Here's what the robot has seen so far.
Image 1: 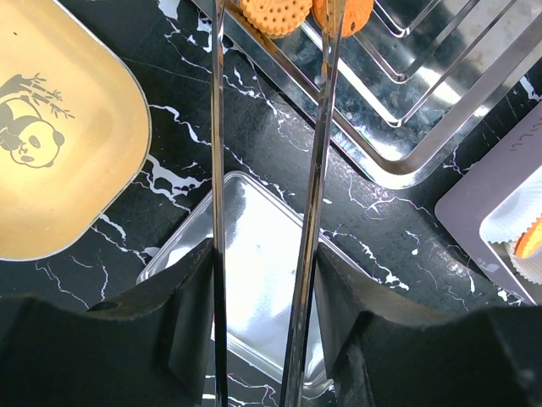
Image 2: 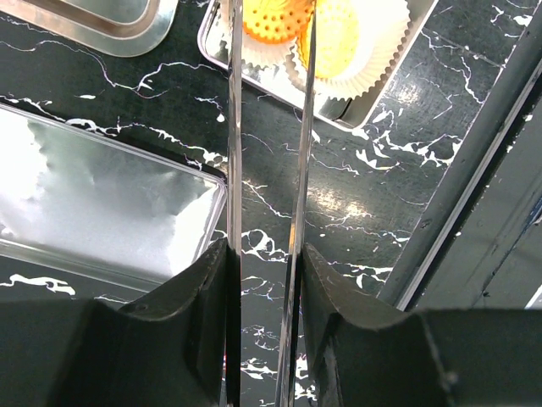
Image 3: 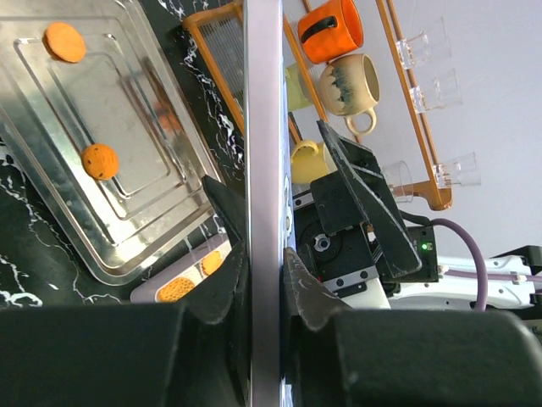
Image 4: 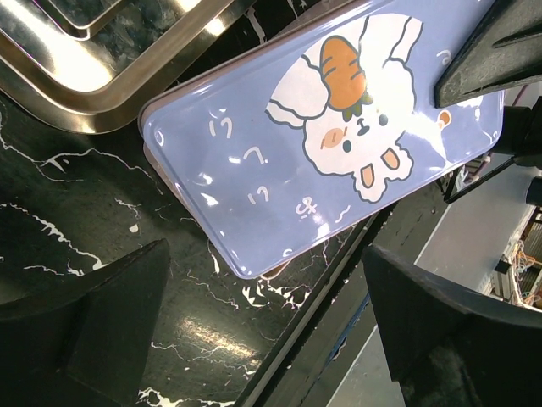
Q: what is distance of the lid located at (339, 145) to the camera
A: Roughly 17.2 cm from the viewpoint.
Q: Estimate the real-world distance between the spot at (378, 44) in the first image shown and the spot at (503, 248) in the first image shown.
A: I'd say 20.1 cm.
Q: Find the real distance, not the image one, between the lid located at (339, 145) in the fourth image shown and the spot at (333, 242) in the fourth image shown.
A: Looks like 19.3 cm.
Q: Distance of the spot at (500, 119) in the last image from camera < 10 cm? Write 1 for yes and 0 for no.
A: 0
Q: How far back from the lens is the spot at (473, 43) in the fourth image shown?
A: It's 16.4 cm away.
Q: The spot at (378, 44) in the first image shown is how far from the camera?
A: Approximately 23.3 cm.
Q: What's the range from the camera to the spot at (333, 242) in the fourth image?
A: Close to 34.9 cm.
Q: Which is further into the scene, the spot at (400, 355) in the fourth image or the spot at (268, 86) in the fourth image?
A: It's the spot at (268, 86) in the fourth image.
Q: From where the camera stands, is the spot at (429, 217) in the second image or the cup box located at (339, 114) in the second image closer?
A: The cup box located at (339, 114) in the second image is nearer the lens.
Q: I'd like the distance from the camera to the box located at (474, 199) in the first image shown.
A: The camera is 24.5 cm from the box located at (474, 199) in the first image shown.
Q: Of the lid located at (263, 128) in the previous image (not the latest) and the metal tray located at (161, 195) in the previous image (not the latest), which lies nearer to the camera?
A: Going with the lid.
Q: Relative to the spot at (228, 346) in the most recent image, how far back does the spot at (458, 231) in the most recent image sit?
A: It's 26.8 cm farther away.
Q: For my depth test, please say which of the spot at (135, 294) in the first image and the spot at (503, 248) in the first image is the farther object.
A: The spot at (503, 248) in the first image is deeper.
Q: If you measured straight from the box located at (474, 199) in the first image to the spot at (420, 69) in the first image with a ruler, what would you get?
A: I get 10.5 cm.
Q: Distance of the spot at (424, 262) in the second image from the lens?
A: 32.1 cm.
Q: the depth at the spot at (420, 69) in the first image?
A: The spot at (420, 69) in the first image sits about 24.2 cm away.
